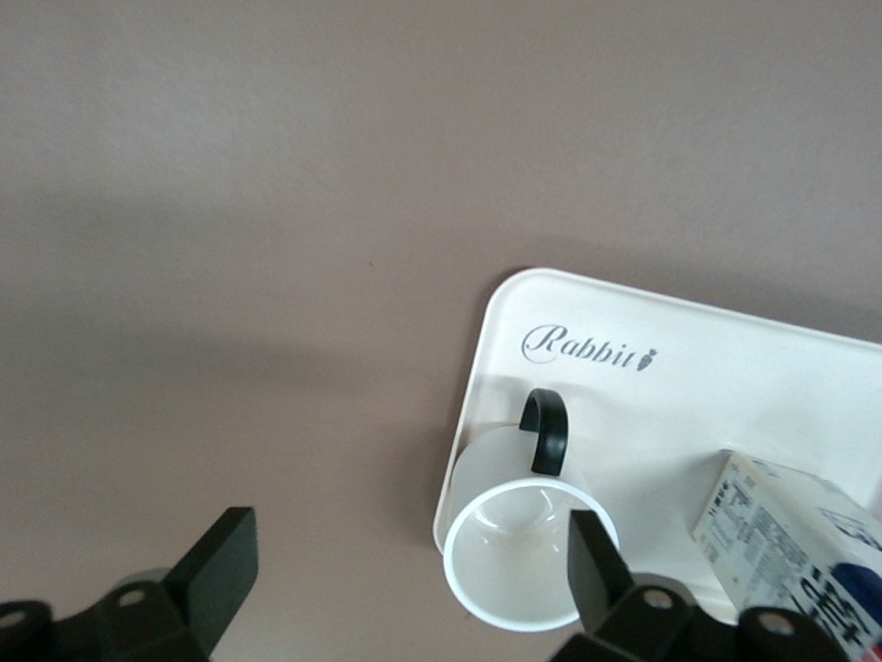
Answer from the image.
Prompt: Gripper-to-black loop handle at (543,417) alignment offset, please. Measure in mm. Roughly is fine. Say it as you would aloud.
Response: sixty-four millimetres right, seven millimetres up

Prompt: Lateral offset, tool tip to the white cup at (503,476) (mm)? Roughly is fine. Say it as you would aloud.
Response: forty-two millimetres right

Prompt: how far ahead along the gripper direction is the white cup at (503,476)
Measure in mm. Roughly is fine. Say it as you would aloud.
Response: one hundred twenty-four millimetres

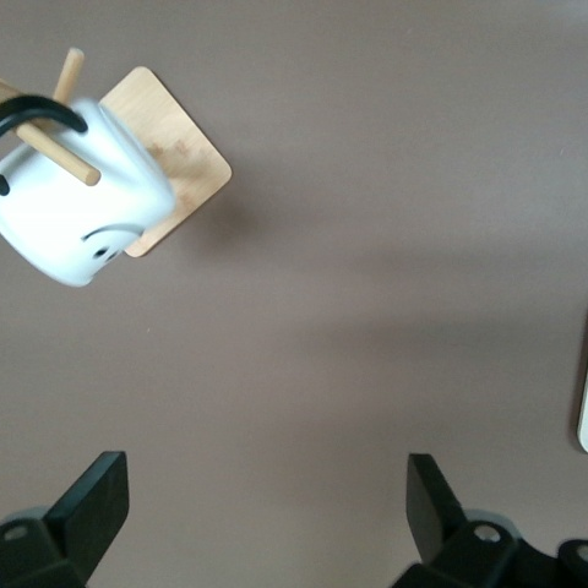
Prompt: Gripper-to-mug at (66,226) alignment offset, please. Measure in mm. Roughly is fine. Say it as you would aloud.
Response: one hundred twenty-nine millimetres left, ninety-five millimetres up

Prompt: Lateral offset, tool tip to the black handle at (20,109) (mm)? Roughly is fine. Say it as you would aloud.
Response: one hundred thirty-six millimetres left

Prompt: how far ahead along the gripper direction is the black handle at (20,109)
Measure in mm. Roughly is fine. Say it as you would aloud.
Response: ninety-seven millimetres

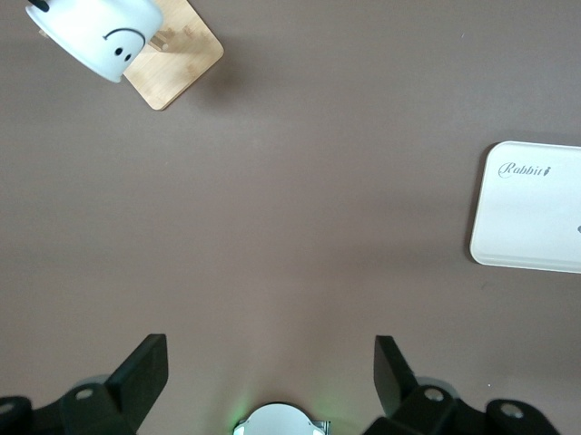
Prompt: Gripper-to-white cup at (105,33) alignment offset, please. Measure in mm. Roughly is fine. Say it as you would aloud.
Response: one hundred sixty-six millimetres left, two hundred twenty-four millimetres up

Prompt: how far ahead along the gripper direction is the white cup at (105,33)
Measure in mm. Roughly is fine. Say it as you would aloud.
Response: one hundred eighty-three millimetres

